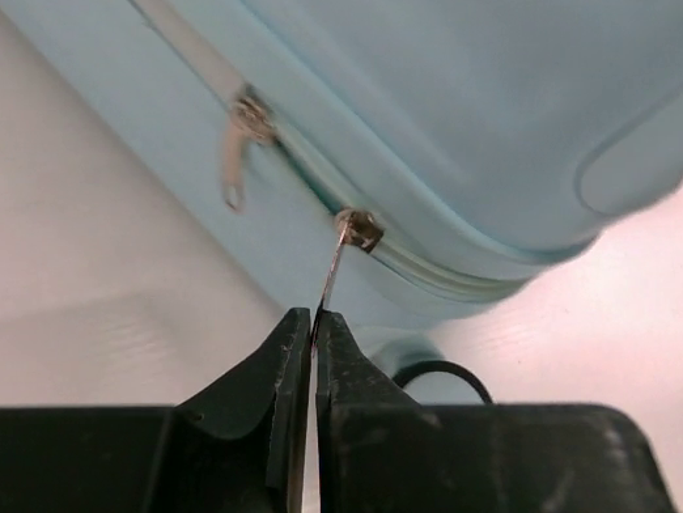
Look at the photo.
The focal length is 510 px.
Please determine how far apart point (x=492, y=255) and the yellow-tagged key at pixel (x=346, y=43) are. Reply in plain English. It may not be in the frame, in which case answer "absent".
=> absent
Say how far point (x=510, y=98) is from the small silvery slider at pixel (x=359, y=229). Reply in plain English. It may not be in the frame, in which case answer "absent".
=> A straight line from point (x=510, y=98) to the small silvery slider at pixel (x=359, y=229) would be 56mm long.
Of point (x=666, y=42) and point (x=195, y=106), which sits deeper in the scene? Reply in plain English.
=> Of point (x=666, y=42) and point (x=195, y=106), the camera is farther from point (x=195, y=106).
Could you estimate how far point (x=17, y=418) is from the camera? Reply in plain English.
=> The z-distance from the camera to point (x=17, y=418) is 33mm.
